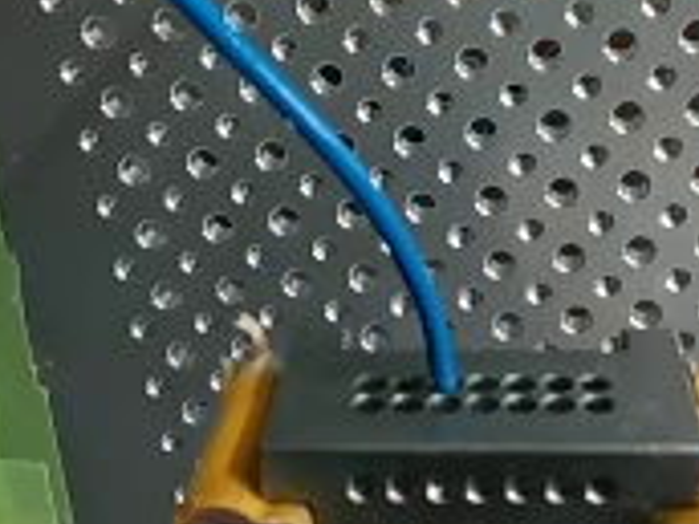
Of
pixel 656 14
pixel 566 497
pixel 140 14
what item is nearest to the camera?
pixel 566 497

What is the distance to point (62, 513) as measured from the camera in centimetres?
41.1

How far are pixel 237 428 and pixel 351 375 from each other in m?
0.012

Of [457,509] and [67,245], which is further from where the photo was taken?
[67,245]

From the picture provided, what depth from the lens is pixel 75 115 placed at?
0.351m

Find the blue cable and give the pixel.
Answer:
[205,18]

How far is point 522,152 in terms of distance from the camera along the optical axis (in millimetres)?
335

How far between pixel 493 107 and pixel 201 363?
0.399ft

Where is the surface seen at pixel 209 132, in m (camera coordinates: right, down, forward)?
(-0.039, -0.037, 0.347)

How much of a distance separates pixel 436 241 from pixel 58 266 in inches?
4.46

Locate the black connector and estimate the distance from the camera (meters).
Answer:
[485,424], 0.113 meters

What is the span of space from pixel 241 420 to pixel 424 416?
0.020 metres

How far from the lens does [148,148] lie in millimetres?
352

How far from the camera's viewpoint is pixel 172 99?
0.345 m

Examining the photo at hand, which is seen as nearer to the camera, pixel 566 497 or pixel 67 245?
pixel 566 497

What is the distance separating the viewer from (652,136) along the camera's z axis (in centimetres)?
32.7

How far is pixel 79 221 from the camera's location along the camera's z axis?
1.199 feet

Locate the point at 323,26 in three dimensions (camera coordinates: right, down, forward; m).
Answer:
(-0.007, -0.063, 0.329)

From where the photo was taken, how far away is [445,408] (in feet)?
0.387
